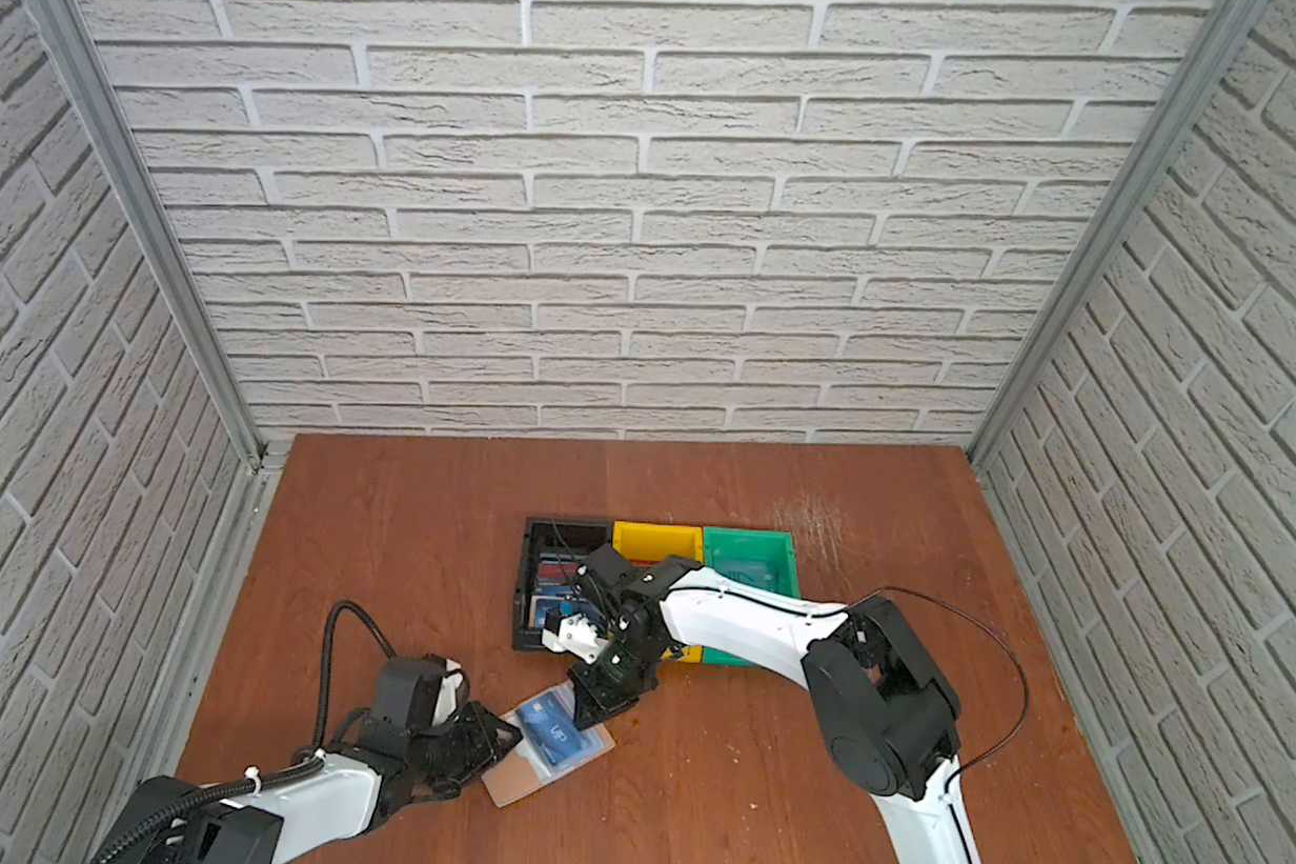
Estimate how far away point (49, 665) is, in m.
0.79
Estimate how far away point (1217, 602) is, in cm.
81.2
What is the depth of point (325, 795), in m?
0.57
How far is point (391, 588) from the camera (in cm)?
107.4
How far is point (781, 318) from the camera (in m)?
1.11
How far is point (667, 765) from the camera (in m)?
0.91
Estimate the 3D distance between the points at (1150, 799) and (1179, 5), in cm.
88.0
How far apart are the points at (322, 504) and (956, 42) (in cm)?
100.4
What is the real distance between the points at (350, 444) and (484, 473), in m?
0.23
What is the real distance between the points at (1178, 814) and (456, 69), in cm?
116.8
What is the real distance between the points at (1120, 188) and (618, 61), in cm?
63.4
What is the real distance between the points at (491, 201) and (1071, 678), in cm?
100.9
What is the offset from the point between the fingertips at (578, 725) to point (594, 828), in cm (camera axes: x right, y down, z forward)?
2.0, 10.0, -6.4
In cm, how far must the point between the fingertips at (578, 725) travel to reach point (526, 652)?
12.2
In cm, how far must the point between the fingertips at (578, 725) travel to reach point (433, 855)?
21.7
